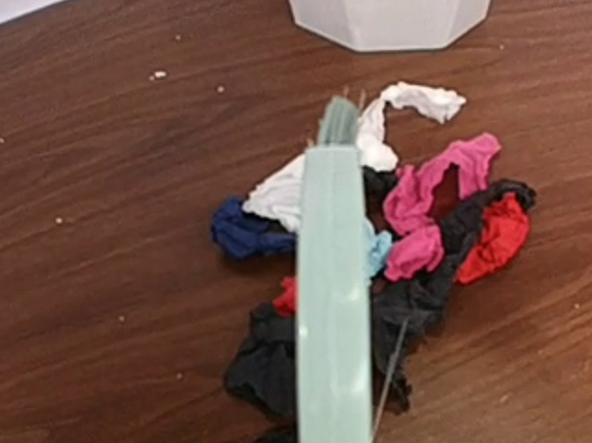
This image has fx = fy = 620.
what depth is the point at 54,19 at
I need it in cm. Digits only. 53.5
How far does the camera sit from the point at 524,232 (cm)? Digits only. 32.1
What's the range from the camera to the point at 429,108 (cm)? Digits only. 38.8
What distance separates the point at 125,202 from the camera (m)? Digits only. 0.377
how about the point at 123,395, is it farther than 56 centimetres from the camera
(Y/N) N.
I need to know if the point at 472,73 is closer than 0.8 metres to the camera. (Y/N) Y.
